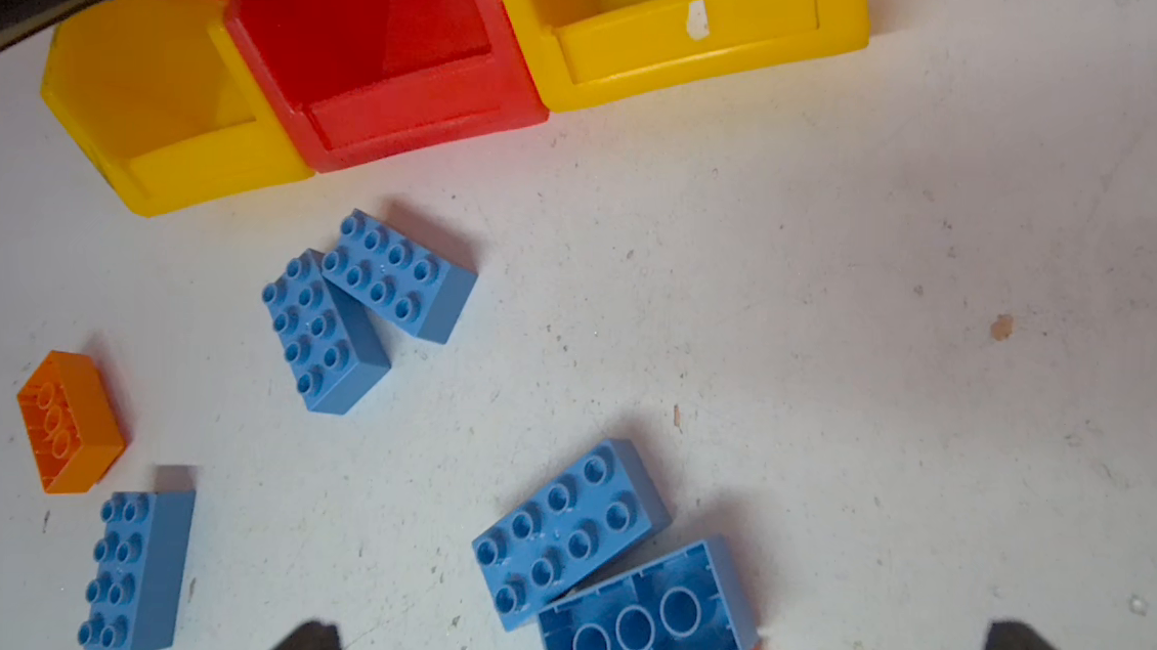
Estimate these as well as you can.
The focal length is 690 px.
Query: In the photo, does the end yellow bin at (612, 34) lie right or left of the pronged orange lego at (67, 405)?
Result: right
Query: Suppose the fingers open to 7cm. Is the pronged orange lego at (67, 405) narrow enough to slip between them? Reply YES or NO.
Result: YES
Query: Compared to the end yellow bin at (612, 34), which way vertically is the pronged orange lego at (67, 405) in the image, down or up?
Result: down
